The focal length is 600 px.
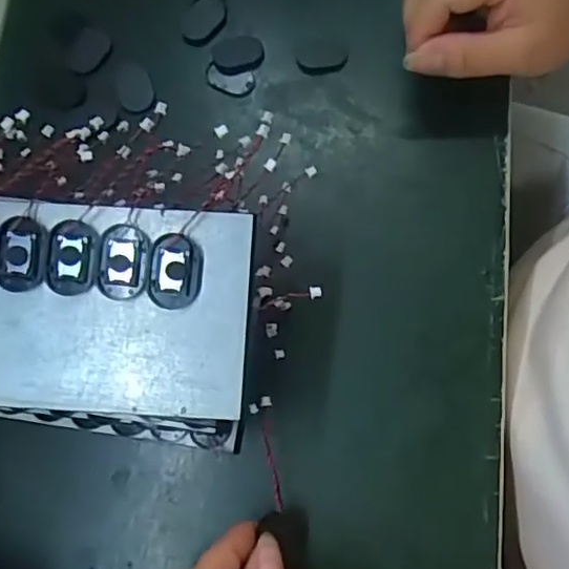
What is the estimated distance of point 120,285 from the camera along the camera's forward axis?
237 mm

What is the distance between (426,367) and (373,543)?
90mm

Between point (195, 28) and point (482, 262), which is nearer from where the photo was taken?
point (482, 262)

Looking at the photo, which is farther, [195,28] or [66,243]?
[195,28]

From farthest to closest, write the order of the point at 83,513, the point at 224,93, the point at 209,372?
the point at 224,93 → the point at 83,513 → the point at 209,372

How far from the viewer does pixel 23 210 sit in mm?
244

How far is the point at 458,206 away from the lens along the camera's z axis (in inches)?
12.55

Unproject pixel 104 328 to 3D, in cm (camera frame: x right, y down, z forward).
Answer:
(-6.9, 1.7, 23.9)

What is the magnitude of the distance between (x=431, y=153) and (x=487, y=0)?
0.262ft

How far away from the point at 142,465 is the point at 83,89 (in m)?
0.211

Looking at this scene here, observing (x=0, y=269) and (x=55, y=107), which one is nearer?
(x=0, y=269)

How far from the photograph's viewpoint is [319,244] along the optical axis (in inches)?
12.73

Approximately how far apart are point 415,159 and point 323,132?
52 millimetres

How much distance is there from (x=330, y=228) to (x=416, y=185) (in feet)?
0.172

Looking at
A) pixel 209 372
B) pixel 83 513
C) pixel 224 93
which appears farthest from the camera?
pixel 224 93

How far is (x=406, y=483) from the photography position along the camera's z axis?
0.964ft

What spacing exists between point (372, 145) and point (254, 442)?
0.553 feet

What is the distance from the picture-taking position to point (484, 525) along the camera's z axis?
28.1 centimetres

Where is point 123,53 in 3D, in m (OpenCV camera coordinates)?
(-0.092, -0.134, 0.358)

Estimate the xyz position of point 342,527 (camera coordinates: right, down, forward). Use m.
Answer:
(0.029, 0.120, 0.297)

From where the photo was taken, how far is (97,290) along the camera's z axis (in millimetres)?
239

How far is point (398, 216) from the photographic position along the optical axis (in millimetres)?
324

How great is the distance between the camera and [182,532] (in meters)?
0.296
